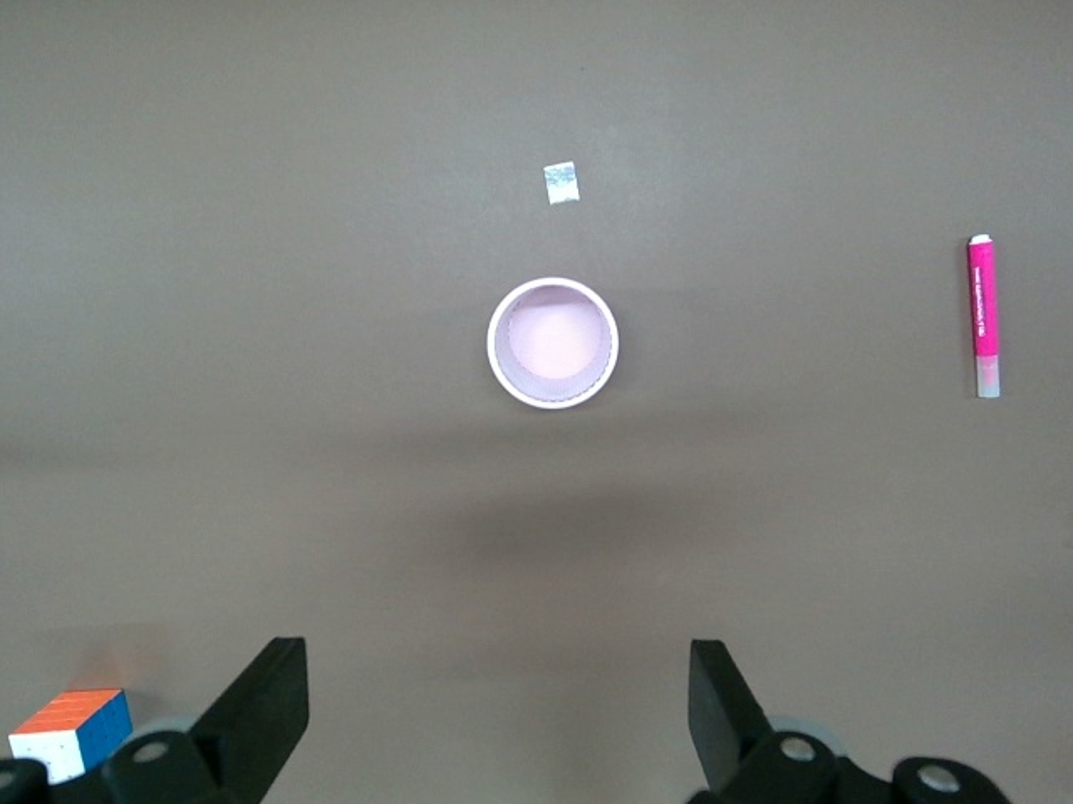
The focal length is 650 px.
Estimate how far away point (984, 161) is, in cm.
50.2
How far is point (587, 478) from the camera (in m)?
0.56
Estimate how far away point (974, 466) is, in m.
0.55
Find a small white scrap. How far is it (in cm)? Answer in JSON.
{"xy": [560, 176], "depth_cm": 51.3}
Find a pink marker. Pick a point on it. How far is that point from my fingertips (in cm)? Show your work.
Where the fingertips would meet: at (500, 654), depth ≈ 16.4 cm
Pink marker: at (981, 250), depth ≈ 50.9 cm
Ahead = object depth − fingertip depth = 50.9 − 16.4 = 34.5 cm
Right of the fingertips ≈ 35.8 cm
Down from the fingertips ≈ -18.8 cm
Total distance = √(ahead² + right² + down²) = √(34.5² + 35.8² + (-18.8)²) = 53.2 cm
